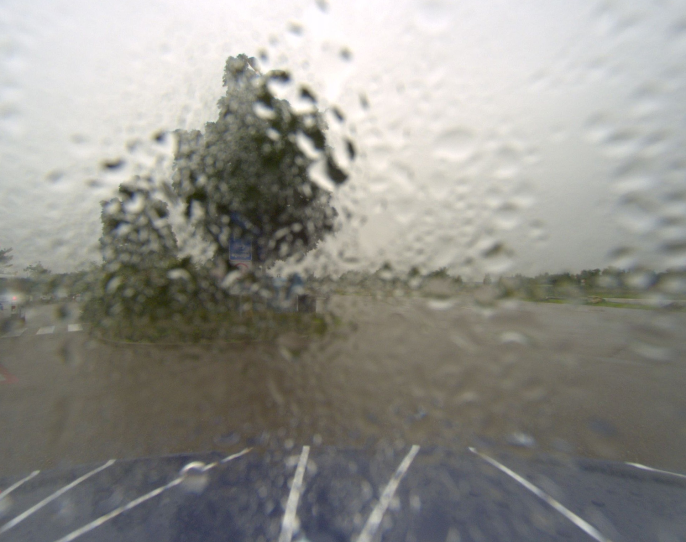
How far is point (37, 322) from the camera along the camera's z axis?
1319 centimetres

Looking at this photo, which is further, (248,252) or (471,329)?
(471,329)

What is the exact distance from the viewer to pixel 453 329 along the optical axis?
36.8ft

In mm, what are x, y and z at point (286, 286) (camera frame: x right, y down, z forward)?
(-2454, 667, 13465)

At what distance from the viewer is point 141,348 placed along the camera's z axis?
6.97 m

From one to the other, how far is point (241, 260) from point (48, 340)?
652 cm

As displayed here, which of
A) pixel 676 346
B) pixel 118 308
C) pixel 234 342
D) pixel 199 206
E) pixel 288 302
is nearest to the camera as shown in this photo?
pixel 234 342

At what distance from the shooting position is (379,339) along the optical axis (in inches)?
356

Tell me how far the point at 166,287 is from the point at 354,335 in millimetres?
6825

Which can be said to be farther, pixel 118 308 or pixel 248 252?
pixel 118 308

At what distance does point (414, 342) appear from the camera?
8534 millimetres

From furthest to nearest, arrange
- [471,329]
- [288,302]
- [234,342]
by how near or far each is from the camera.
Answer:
[288,302] > [471,329] > [234,342]

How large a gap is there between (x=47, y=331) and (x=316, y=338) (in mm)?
10149

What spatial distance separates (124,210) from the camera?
16.3 meters

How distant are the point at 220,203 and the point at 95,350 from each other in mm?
4763

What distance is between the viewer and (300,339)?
326 inches

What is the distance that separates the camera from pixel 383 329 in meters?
11.0

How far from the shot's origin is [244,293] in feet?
26.8

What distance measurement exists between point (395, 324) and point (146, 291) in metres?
9.06

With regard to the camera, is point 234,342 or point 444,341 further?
point 444,341

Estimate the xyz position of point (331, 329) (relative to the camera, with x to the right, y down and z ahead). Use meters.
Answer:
(-0.41, 1.81, 9.98)

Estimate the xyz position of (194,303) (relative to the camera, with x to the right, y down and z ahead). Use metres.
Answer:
(-5.99, 1.28, 12.36)

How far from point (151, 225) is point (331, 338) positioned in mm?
12369
